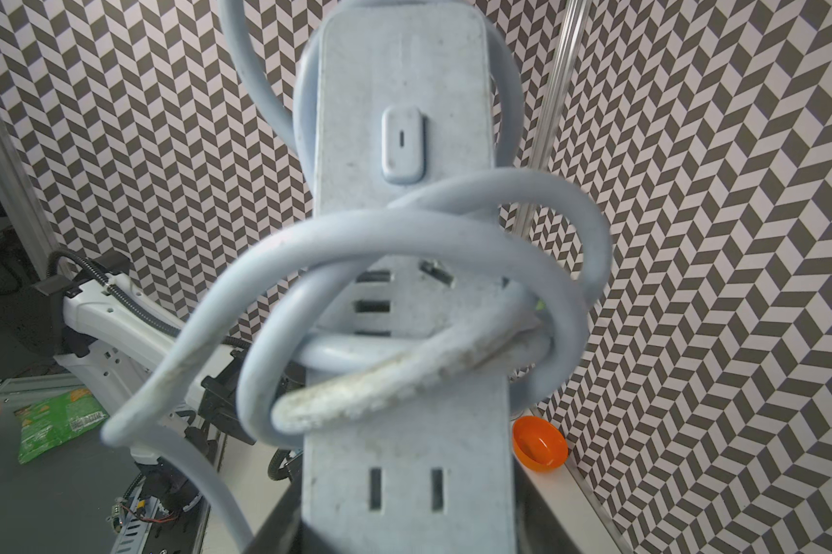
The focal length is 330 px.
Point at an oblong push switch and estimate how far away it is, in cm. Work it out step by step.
Pixel: (402, 119)
Endpoints: (403, 105), (403, 184)
Size in the image = 184 - 105 = 79 px
True size ~ 1.8 cm
Depth = focal length * true size / size in the image = 330 * 1.8 / 79 = 7.5 cm
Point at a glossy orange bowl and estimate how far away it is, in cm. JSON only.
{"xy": [541, 451], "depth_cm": 68.8}
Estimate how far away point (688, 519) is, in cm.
44.3
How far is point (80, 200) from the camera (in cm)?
61.7
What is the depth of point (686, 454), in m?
0.45
